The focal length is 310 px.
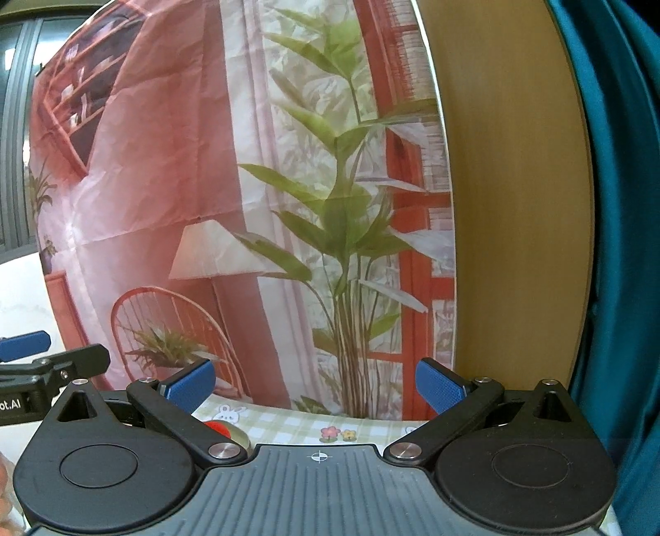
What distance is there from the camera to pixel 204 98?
531 mm

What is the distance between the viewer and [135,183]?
61.8 cm

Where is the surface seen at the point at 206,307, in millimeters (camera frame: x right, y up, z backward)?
(-258, -49, -696)

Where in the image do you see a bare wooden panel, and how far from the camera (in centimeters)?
[516, 205], 50.5 centimeters

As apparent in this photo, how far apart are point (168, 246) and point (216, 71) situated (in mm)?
409

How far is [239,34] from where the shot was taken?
1.553ft

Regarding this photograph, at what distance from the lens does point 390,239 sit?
1.829ft

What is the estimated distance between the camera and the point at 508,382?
2.008ft

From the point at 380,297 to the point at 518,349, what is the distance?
355mm

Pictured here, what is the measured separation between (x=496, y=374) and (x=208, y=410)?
2.401 ft

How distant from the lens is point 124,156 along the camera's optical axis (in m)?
0.601

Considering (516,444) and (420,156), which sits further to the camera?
(420,156)

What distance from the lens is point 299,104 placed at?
1.667 ft

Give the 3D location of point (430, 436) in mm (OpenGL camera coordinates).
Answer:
(26, -34, -61)

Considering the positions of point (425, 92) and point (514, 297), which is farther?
point (514, 297)

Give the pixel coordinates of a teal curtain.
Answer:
(619,247)

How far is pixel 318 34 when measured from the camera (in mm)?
453

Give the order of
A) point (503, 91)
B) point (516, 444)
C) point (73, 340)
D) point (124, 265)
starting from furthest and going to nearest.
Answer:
point (73, 340)
point (124, 265)
point (503, 91)
point (516, 444)

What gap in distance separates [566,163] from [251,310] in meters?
0.748
